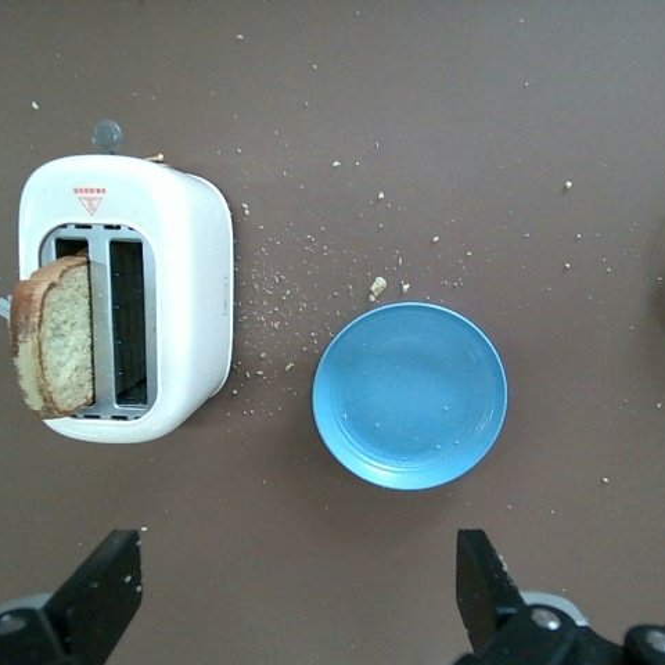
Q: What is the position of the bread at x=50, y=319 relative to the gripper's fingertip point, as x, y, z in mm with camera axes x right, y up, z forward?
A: (-178, 75, 189)
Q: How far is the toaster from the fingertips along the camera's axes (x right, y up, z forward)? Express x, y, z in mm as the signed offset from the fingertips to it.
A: (-124, 146, 225)
